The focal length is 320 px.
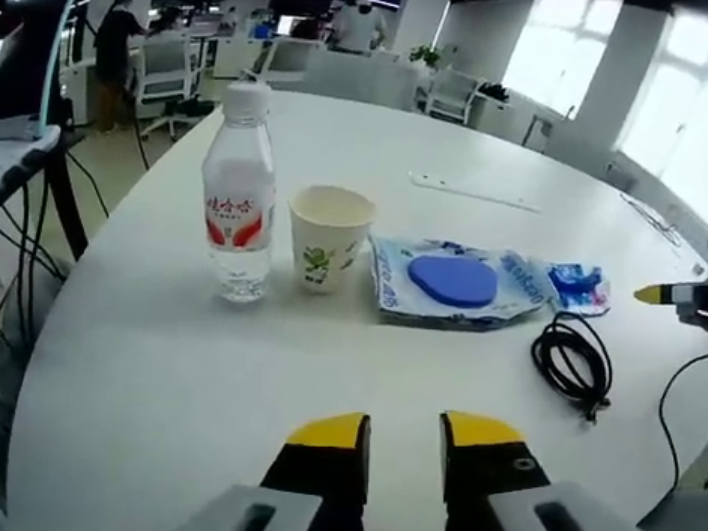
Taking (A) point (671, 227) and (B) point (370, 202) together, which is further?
(A) point (671, 227)

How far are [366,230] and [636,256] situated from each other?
0.78 m

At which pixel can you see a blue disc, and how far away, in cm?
[450, 283], 32.3 cm

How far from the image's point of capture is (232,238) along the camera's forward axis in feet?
0.72

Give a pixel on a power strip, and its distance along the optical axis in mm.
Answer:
(471, 193), 553 mm

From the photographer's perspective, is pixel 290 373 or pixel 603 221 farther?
pixel 603 221

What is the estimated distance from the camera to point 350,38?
2191 millimetres

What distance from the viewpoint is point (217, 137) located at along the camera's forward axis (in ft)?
0.61

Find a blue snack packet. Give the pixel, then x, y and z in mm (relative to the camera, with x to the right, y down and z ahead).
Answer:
[574, 286], at (297, 27, 355)

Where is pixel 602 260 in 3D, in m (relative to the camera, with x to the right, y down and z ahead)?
(0.488, -0.014, 0.490)

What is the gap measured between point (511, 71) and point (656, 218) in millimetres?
3620

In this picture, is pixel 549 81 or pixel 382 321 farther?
pixel 549 81

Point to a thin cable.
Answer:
(662,400)

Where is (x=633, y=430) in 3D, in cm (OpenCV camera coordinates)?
(29.4, 18.2, 20.6)

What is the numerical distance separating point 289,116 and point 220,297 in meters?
0.59

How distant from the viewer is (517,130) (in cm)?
302.2

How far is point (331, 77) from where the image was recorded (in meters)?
1.00

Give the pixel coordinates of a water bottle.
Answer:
(239, 202)

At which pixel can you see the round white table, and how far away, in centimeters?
(142, 369), 19.8 centimeters

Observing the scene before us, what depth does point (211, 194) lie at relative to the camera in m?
0.20

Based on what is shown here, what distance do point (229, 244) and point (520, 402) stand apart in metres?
0.28

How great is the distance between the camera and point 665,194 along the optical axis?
61.51 inches

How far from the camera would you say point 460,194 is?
21.32 inches
